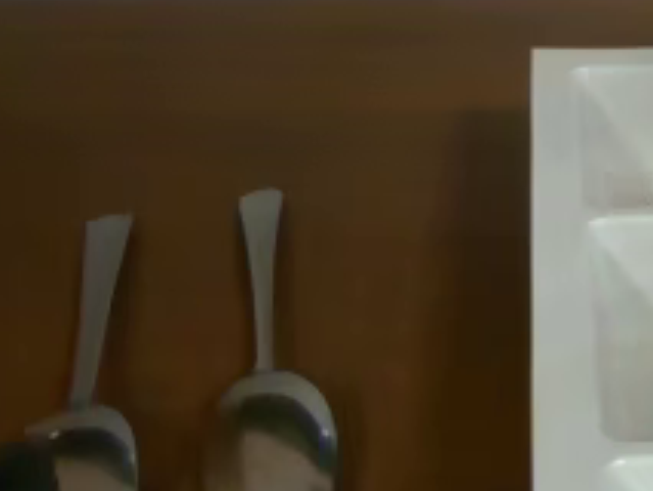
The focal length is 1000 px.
Quick one: depth of pixel (378, 10)?
A) 317 mm
B) 605 mm

B)

Looking at this photo, what's the depth of pixel (338, 13)?
A) 607 mm
B) 2254 mm
C) 4343 mm
D) 1170 mm

A)

Compared with pixel (482, 164), is pixel (265, 329) farther from the camera?
A) No
B) Yes

A)

Pixel (418, 421) nearer to the lens than pixel (347, 118)?
A) No
B) Yes

B)

I want to know how far pixel (347, 118) is from pixel (418, 421).
A) 135 mm
B) 208 mm

B)

Give the depth of pixel (473, 41) relative to the camera.
A) 558 mm
B) 223 mm
C) 353 mm

A)

Any idea how far pixel (265, 329) is from pixel (473, 41)?
A) 513 mm
B) 60 mm
C) 251 mm
D) 123 mm

C)

